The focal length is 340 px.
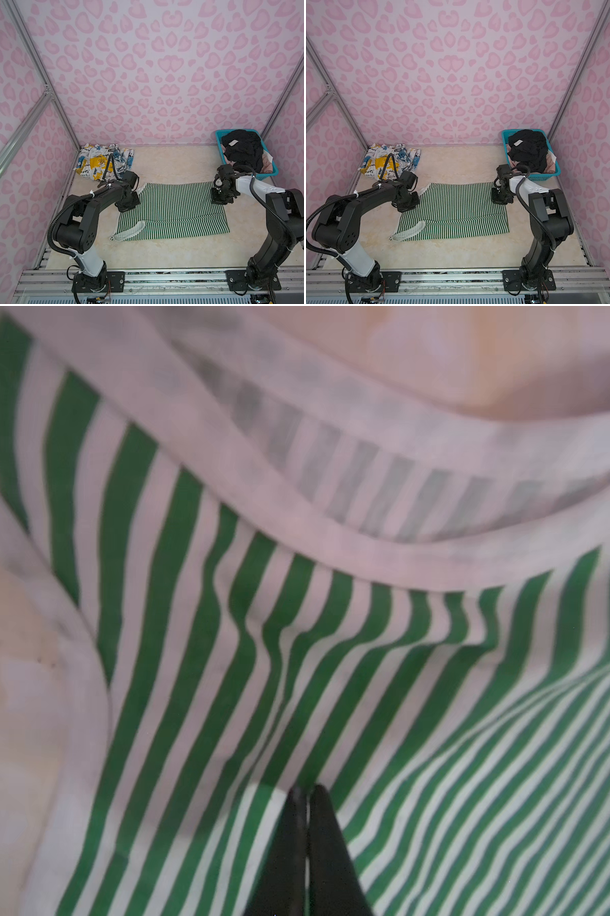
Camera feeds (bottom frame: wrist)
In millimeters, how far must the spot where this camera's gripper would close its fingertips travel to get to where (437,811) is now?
49

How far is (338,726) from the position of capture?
0.100 meters

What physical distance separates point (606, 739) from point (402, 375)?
0.398 feet

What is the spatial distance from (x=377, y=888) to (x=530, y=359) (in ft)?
0.478

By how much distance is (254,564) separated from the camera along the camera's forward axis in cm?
8.4

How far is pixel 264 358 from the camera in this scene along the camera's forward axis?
0.072 metres

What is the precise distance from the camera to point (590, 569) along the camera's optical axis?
0.088 metres

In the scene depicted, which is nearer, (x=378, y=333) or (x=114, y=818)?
(x=378, y=333)

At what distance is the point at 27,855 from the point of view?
0.101 m

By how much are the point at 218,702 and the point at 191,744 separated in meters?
0.015

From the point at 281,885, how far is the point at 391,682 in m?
0.053

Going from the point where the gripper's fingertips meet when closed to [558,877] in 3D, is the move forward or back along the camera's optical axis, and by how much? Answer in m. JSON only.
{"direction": "forward", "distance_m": 0.031}

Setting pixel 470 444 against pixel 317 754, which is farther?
pixel 317 754

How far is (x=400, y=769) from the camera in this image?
10.5cm

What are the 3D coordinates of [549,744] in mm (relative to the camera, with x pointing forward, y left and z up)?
(108, -78, -40)

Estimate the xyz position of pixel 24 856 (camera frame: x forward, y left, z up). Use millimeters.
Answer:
(101, 82, -68)

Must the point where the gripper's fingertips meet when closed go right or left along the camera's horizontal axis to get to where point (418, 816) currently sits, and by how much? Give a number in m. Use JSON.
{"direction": "right", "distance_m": 0.037}

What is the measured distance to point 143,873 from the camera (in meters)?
0.107

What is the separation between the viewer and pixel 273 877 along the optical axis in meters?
0.064

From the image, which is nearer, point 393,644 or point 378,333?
point 378,333

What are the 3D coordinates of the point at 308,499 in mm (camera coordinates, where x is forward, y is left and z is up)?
(81, -1, 25)

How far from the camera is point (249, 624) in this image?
89 millimetres

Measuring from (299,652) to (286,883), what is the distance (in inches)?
1.86

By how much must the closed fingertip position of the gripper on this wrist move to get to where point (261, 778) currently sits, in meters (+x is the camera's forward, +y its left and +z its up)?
(0.008, 0.013, 0.004)

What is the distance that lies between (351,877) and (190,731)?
0.177 feet
